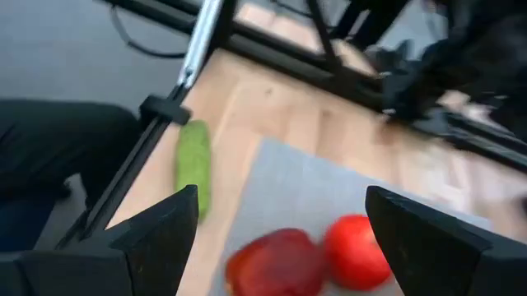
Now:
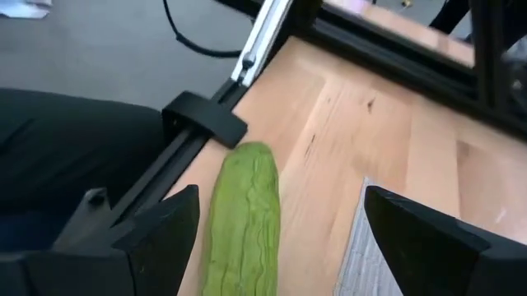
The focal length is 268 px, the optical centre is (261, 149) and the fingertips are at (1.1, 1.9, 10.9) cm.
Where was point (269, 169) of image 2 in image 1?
[205, 133]
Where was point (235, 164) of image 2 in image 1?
[187, 133]
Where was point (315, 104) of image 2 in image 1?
[234, 95]
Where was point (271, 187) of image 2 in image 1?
[207, 143]
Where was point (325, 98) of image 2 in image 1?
[240, 90]
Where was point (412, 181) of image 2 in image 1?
[291, 136]
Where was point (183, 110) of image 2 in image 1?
[152, 107]
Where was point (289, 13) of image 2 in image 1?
[213, 34]
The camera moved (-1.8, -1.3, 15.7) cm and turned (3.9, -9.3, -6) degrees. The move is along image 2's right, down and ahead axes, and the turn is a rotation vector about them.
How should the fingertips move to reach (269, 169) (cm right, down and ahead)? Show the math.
Same point in image 1: (205, 133)
Lens distortion: small
Corrected for the turn = (205, 133) rotated by (-3.9, 9.3, 6) degrees = (250, 148)
Shift in y = 148 - 169 = -21 px
Pixels from centre = 148 - 149 = -1 px
Depth = (focal length * move down - pixels from centre * move ahead) / shift = (268 * (-1.3) - (-1) * 15.7) / (-21) = (-348.4 - (-15.7)) / (-21) = -332.7 / (-21) = 15.8 cm
Right of the camera = (x - centre x) * depth / focal length = (269 - 261) * 15.8 / 268 = 0.5 cm
Down from the camera = (y - centre y) * depth / focal length = (169 - 149) * 15.8 / 268 = 1.2 cm
Offset = (right, down, depth) - fingertips = (0.5, 1.2, 15.8) - (1.1, 1.9, 10.9) = (-0.6, -0.7, 4.9) cm
Between the fingers? no
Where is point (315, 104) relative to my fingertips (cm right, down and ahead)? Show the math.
Same point in image 1: (234, 95)
Lens distortion: small
Corrected for the turn = (234, 95) rotated by (-3.9, 9.3, 6) degrees = (282, 114)
Shift in x = 282 - 315 = -33 px
Pixels from centre = 282 - 261 = 21 px
Depth = (focal length * move right - pixels from centre * move ahead) / shift = (268 * (-1.8) - 21 * 15.7) / (-33) = (-482.4 - 329.7) / (-33) = -812.1 / (-33) = 24.6 cm
Right of the camera = (x - centre x) * depth / focal length = (315 - 261) * 24.6 / 268 = 5.0 cm
Down from the camera = (y - centre y) * depth / focal length = (104 - 149) * 24.6 / 268 = -4.1 cm
Offset = (right, down, depth) - fingertips = (5.0, -4.1, 24.6) - (1.1, 1.9, 10.9) = (3.9, -6.0, 13.7) cm
Between the fingers? no
